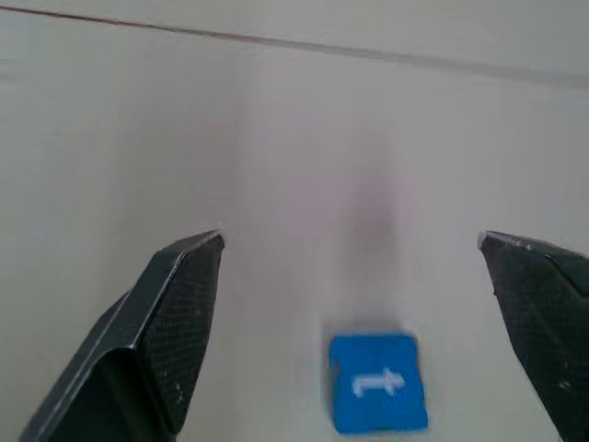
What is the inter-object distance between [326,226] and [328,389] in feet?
0.192

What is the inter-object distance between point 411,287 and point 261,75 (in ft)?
0.356

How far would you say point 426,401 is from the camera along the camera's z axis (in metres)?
0.124

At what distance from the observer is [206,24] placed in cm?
16.1

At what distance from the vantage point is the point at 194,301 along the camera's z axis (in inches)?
3.02

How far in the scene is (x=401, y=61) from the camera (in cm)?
17.0

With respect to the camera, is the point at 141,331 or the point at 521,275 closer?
the point at 141,331

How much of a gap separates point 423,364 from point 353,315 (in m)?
0.029

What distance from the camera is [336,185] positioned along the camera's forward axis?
148 mm

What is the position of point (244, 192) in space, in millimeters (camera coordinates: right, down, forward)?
(-18, -11, 142)

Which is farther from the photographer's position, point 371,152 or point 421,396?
point 371,152

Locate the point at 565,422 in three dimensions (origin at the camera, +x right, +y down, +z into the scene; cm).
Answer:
(5.0, 3.7, 6.5)

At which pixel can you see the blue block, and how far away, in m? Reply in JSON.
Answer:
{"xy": [377, 381], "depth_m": 0.122}

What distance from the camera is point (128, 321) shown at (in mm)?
61

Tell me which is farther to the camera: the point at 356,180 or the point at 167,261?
the point at 356,180

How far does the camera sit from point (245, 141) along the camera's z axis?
0.488ft

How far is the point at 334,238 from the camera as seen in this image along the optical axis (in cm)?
14.1

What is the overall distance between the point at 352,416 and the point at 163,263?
8.6 cm
